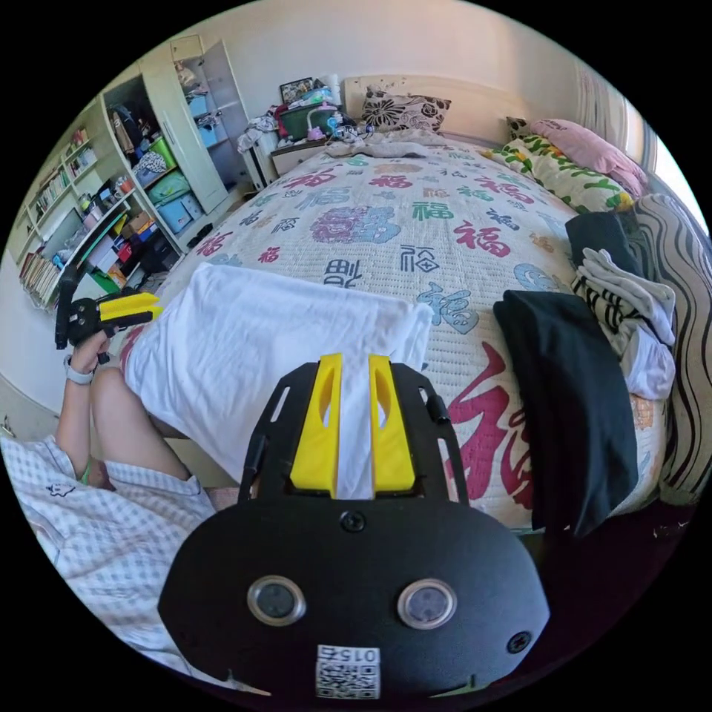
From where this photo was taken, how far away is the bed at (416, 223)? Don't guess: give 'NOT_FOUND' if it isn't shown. That's 34.1 cm.
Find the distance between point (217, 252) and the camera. Around 41.2 cm.
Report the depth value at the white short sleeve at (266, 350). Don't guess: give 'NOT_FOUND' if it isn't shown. 24.3 cm from the camera.
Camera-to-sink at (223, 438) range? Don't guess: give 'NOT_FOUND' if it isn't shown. NOT_FOUND
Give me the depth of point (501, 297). 24.5 cm.
